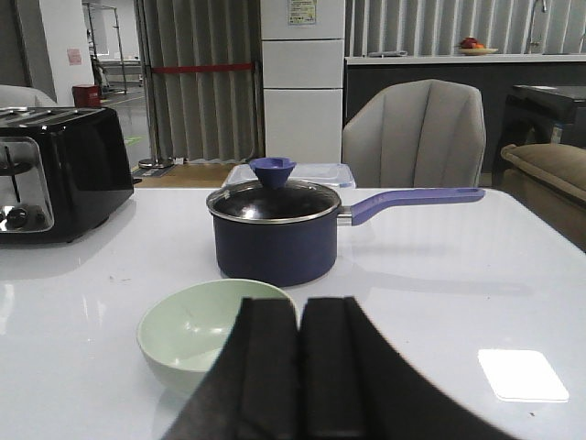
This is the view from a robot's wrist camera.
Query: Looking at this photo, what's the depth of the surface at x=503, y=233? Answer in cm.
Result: 70.5 cm.
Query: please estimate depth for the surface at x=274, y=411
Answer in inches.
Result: 3.0 in.
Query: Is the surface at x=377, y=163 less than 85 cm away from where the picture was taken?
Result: No.
